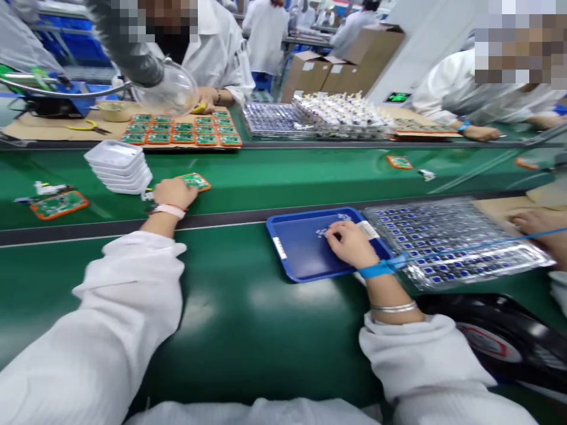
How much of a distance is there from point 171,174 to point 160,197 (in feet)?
1.575

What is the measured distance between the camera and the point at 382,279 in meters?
0.308

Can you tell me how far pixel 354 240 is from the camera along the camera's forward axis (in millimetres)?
347

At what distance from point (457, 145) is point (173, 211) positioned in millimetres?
1263

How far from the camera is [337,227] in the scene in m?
0.396

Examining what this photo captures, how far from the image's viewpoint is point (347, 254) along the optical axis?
13.43 inches

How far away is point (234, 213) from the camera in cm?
38.5

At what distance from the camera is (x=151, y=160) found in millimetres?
632

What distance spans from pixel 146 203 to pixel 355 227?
1.445ft

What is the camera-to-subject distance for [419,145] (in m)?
0.920

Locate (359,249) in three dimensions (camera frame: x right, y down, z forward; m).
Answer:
(0.125, 0.083, 0.337)

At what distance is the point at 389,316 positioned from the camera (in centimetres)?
29.6

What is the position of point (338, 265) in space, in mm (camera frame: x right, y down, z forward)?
(99, 131, 364)

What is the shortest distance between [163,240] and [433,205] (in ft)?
2.065

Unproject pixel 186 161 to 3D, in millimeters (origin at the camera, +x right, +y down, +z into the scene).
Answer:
(-387, -272, 680)

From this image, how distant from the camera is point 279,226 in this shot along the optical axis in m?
0.374
